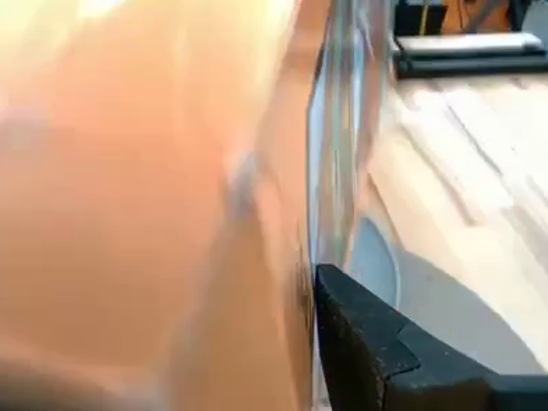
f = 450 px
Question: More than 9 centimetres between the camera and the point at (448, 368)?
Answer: No.

